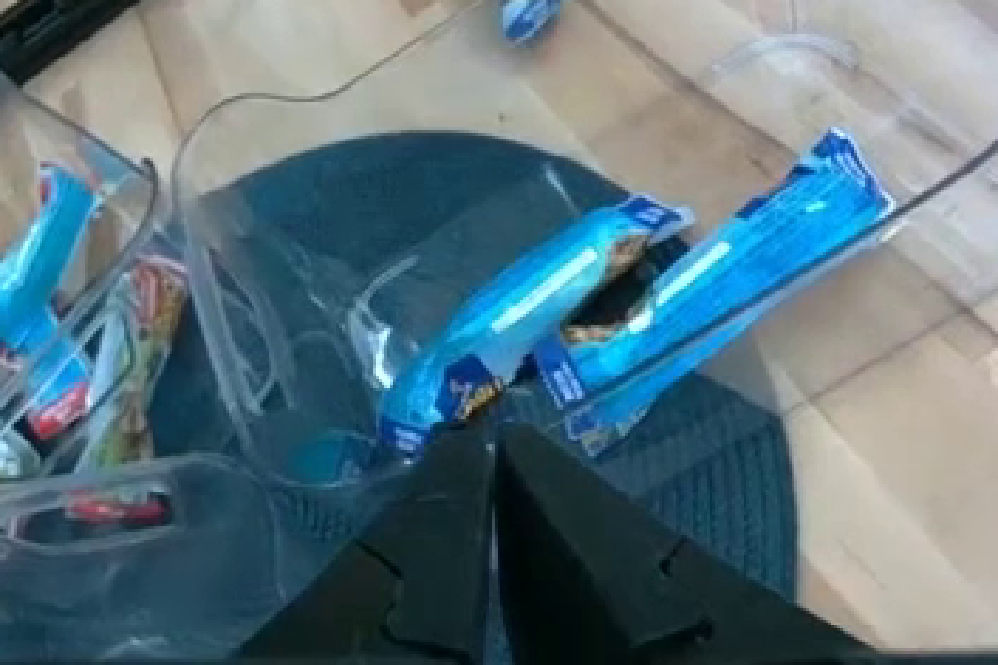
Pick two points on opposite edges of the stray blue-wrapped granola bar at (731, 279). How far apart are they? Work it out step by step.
True span: about 13.0 cm
Endpoints: (558, 407), (873, 175)
Span in the image = sqrt((873 - 558)^2 + (407 - 175)^2) = 391 px
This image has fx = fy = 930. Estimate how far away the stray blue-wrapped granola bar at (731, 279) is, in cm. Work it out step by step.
Distance from the camera = focal length * true span / span in the image = 930 * 13.0 / 391 = 30.9 cm
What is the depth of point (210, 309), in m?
0.280
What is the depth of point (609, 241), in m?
0.324
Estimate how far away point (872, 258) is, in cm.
30.9
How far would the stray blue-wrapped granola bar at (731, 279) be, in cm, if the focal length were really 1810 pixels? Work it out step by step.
Distance from the camera = focal length * true span / span in the image = 1810 * 13.0 / 391 = 60.2 cm
